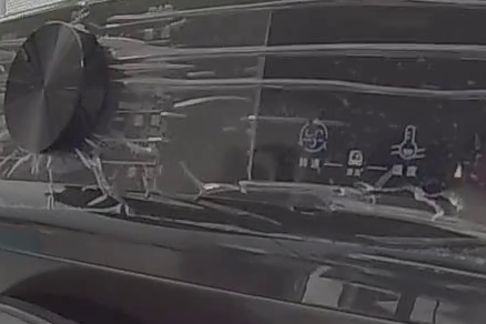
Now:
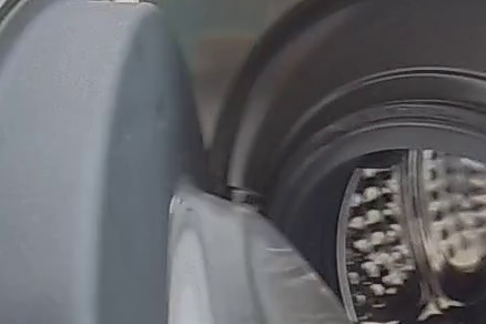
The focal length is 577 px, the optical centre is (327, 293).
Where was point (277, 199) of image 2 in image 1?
out of view
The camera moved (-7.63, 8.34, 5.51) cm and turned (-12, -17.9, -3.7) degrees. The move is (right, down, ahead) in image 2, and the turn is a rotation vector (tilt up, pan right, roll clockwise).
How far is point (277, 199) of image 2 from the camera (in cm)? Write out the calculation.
Match in image 1: out of view, so can't triangulate
Depth ≈ 39.1 cm
